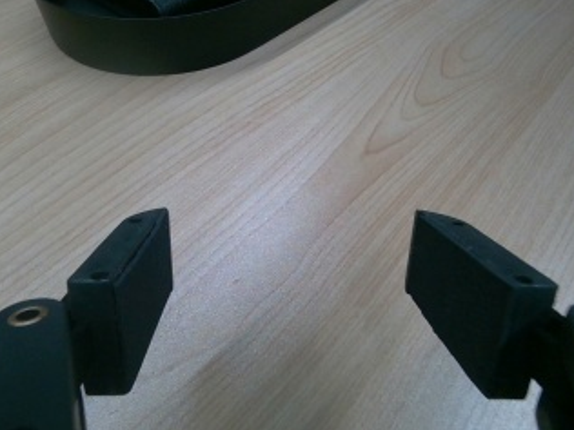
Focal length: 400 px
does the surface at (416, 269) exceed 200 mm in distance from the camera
No.
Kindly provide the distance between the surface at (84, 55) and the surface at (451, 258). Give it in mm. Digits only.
208
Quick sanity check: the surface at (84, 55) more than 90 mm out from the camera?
Yes.
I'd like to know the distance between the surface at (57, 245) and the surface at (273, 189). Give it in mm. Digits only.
87
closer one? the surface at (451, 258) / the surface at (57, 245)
surface at (451, 258)
